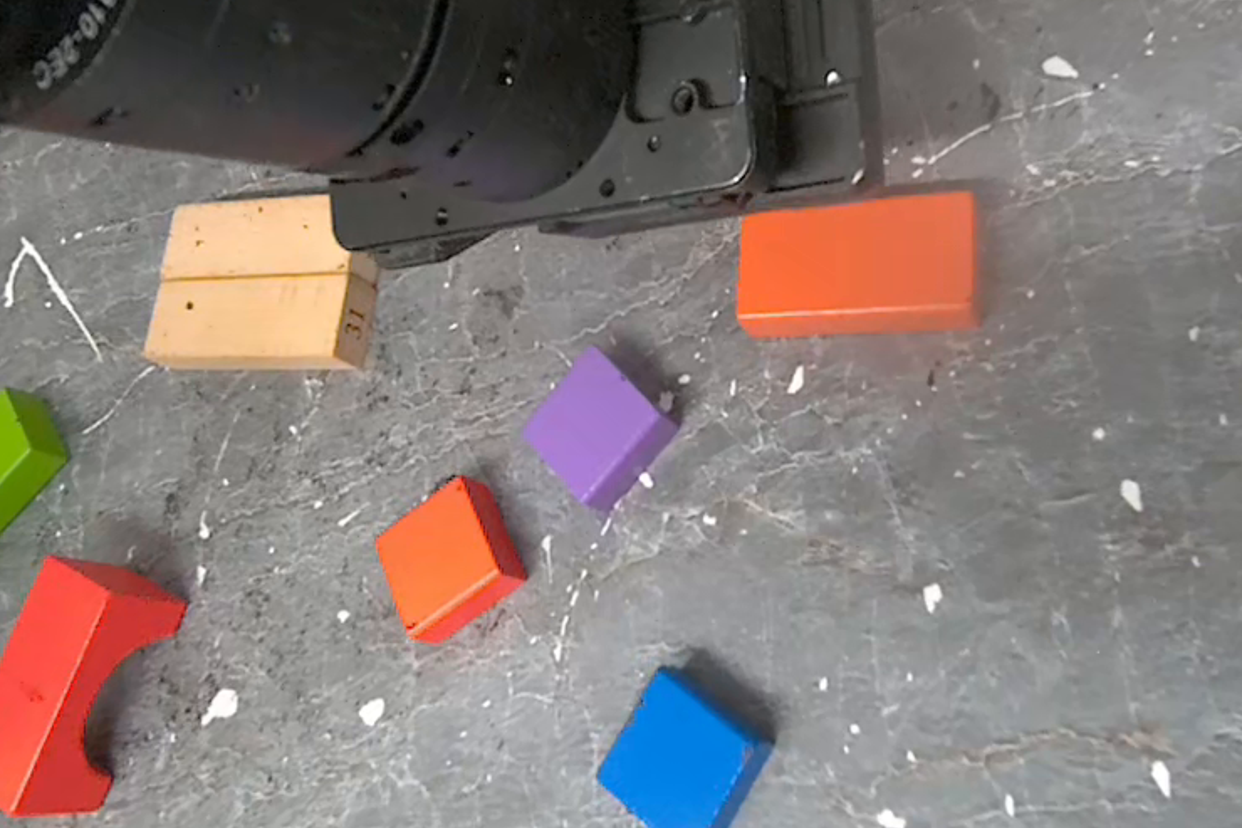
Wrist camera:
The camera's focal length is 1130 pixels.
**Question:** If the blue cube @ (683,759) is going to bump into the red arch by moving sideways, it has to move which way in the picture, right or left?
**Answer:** Left.

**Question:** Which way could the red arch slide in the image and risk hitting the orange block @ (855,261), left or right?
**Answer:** Right.

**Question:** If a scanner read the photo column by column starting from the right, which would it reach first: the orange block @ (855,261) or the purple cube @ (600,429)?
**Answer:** The orange block.

